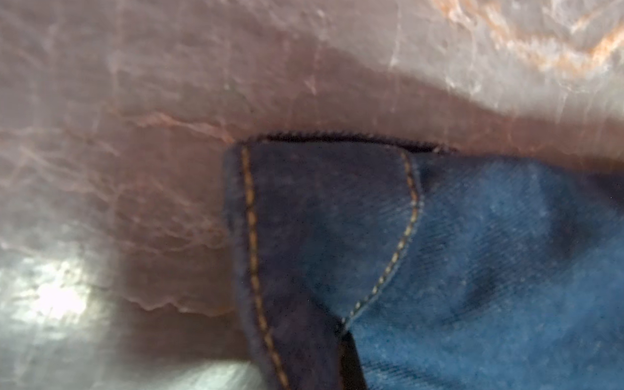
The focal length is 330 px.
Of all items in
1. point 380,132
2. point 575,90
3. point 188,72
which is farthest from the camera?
point 575,90

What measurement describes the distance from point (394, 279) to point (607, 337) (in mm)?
93

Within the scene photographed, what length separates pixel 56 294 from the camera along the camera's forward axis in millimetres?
80

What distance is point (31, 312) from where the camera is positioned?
0.079m

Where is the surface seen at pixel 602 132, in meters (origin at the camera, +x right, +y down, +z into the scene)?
(0.113, -0.023, 0.127)

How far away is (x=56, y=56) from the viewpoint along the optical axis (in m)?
0.067

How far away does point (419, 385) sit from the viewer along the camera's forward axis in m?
0.116

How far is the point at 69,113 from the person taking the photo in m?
0.070

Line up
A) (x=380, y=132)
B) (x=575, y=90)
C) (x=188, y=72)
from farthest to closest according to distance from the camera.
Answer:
1. (x=575, y=90)
2. (x=380, y=132)
3. (x=188, y=72)

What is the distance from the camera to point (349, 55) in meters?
0.086

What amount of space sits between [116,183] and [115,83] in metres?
0.021

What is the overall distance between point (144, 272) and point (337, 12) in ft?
0.254

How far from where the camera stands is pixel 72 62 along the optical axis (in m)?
0.068

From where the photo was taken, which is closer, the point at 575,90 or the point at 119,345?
the point at 119,345

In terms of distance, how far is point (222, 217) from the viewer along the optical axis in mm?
87

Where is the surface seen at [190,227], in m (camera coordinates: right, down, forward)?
(-0.030, 0.007, 0.085)

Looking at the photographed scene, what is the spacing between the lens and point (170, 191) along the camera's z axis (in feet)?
0.267

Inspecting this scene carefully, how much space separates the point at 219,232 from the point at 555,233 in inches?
4.30

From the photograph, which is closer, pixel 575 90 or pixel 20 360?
pixel 20 360

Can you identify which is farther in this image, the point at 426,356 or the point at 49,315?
the point at 426,356

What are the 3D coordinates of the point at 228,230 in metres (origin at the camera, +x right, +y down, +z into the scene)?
(-0.022, 0.008, 0.088)

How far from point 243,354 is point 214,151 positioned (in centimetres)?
5.6

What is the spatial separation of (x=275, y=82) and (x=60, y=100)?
0.045 metres
